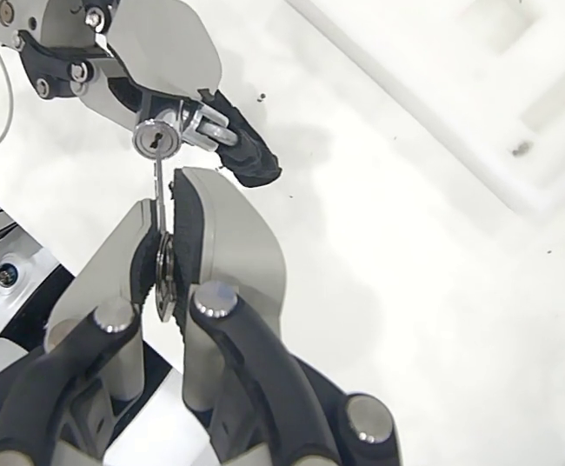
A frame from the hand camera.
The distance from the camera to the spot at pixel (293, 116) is 16.9 in.
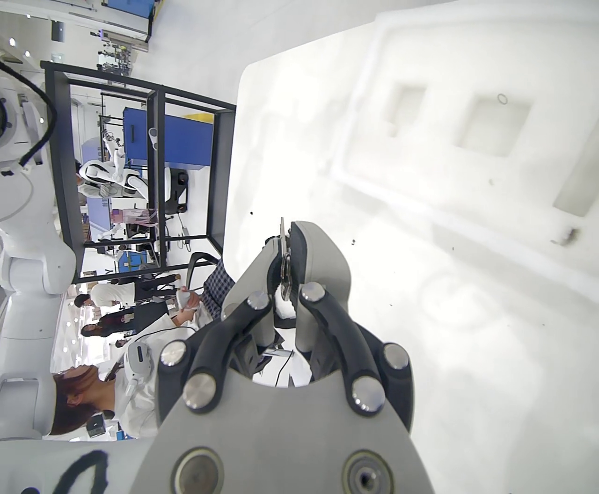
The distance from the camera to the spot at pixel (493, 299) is 8.7 in.
